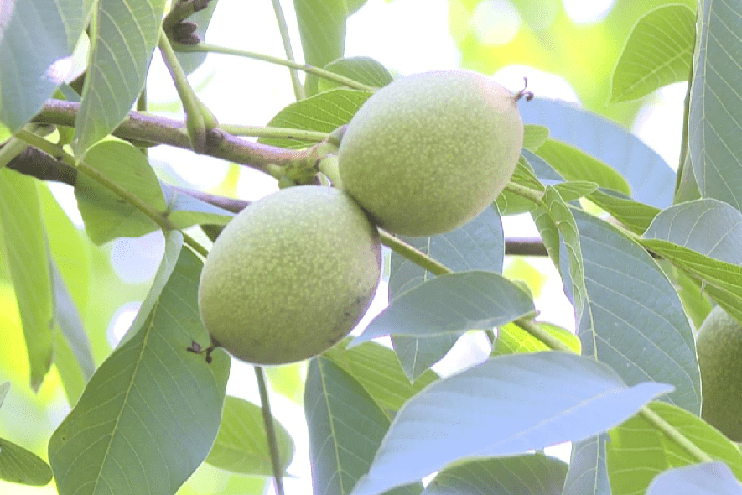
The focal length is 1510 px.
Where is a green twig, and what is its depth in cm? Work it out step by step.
Location: (273, 61)
Opposite edges: (173, 44), (377, 88)
Size in the image = sqrt((377 - 173)**2 + (88 - 44)**2) = 209 px
Physical size ~ 6.2 cm
Distance from the camera = focal length * physical size / size in the image = 1510 * 6.2 / 209 = 44.8 cm
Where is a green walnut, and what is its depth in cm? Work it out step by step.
Location: (432, 151)
Opposite edges: (351, 195), (522, 94)
Size in the image = sqrt((522 - 351)**2 + (195 - 94)**2) = 199 px
Physical size ~ 4.6 cm
Distance from the camera = focal length * physical size / size in the image = 1510 * 4.6 / 199 = 34.9 cm
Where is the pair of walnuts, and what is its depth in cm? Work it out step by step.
Location: (334, 229)
Opposite edges: (214, 340), (503, 88)
Size in the image = sqrt((503 - 214)**2 + (340 - 88)**2) = 383 px
Physical size ~ 8.9 cm
Distance from the camera = focal length * physical size / size in the image = 1510 * 8.9 / 383 = 35.1 cm
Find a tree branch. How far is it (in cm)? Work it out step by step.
Location: (178, 135)
Opposite edges: (42, 110), (301, 158)
Size in the image = sqrt((301 - 42)**2 + (158 - 110)**2) = 263 px
Physical size ~ 6.8 cm
Distance from the camera = focal length * physical size / size in the image = 1510 * 6.8 / 263 = 39.0 cm
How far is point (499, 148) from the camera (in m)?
0.35
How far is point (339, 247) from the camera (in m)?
0.35
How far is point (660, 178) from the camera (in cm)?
59.1
